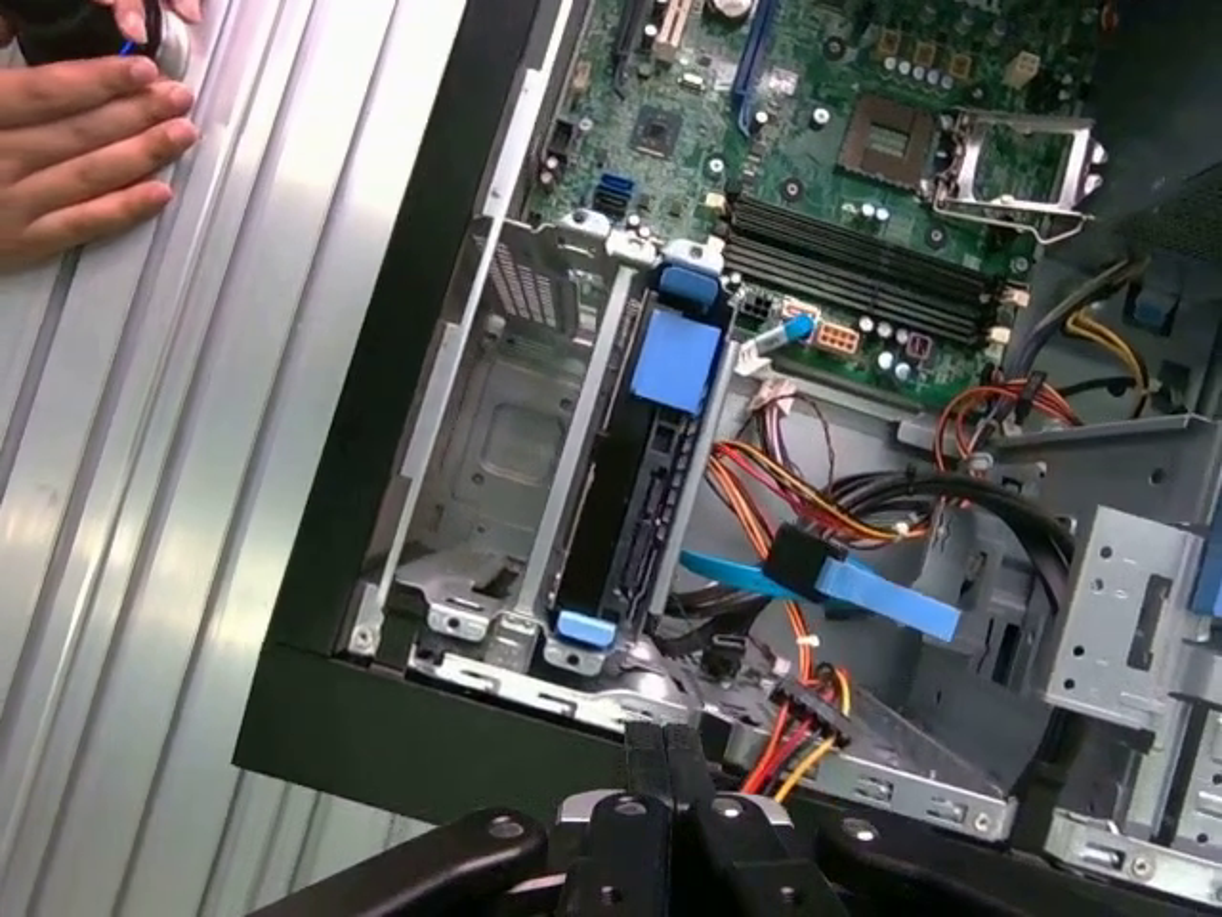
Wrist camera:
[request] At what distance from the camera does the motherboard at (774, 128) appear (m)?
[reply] 0.368
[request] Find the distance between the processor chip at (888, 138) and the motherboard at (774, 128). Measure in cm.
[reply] 5.7
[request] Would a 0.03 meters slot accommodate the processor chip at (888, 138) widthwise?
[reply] No
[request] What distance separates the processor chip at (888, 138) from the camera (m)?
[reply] 0.369
